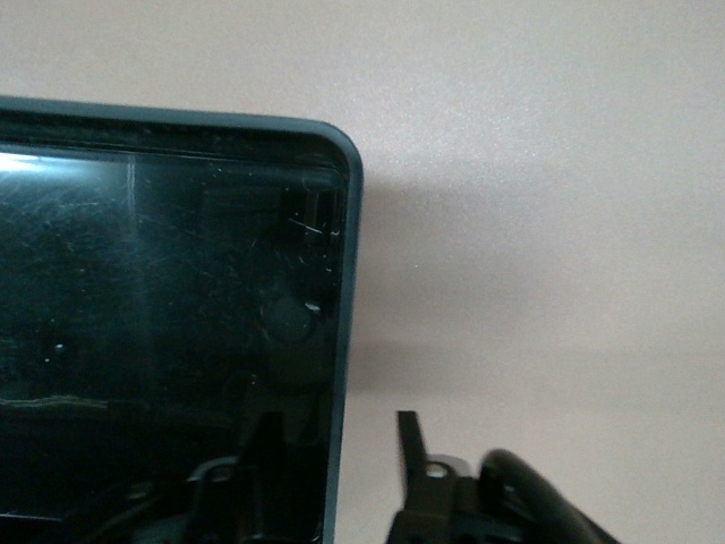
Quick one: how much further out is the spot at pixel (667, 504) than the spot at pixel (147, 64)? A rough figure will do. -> I'd say 0.05 meters.
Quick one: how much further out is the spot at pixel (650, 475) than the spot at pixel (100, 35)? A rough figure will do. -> I'd say 0.04 meters.
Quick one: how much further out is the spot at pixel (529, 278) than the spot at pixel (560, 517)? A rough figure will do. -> I'd say 0.14 meters.
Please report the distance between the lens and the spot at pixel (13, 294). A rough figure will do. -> Somewhere near 0.23 meters.
